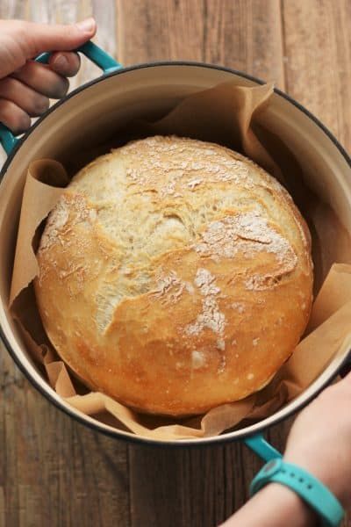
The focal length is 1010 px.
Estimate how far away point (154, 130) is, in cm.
85.1
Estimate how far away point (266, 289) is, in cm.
76.4
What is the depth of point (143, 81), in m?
0.796
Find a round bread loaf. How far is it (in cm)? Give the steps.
Pixel: (175, 276)
Opposite edges: (48, 218), (301, 334)
Span in pixels = √((301 − 48)² + (334 − 218)²) = 278 px
Actual span ≈ 21.0 cm
Depth = focal length × actual span / span in pixels = 1010 × 21.0 / 278 = 76.3 cm
